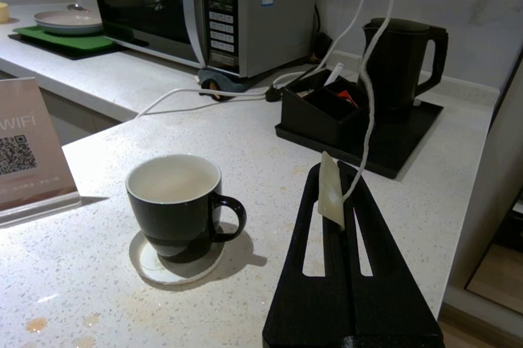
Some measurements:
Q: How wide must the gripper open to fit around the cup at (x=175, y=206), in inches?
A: Around 3.6 in.
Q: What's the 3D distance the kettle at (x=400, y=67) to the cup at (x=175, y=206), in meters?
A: Around 0.538 m.
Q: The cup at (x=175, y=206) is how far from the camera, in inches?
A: Around 12.4 in.
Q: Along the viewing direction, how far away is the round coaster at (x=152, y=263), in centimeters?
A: Around 37.4 cm.
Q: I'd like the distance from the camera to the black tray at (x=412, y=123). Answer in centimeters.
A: Around 70.8 cm.
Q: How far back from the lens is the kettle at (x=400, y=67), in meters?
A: Around 0.666 m.
